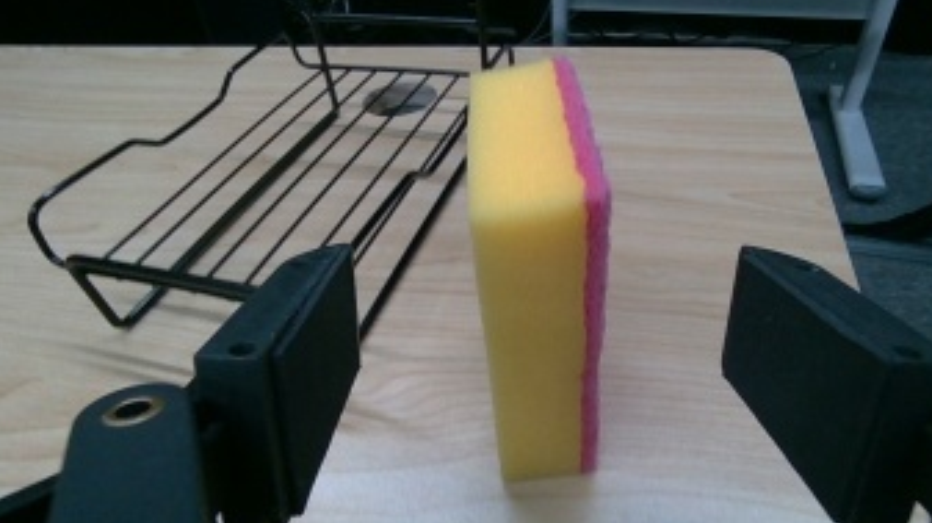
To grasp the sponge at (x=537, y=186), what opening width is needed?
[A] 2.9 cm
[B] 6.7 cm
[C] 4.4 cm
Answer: A
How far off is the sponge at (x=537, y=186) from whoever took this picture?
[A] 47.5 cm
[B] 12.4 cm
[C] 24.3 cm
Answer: B
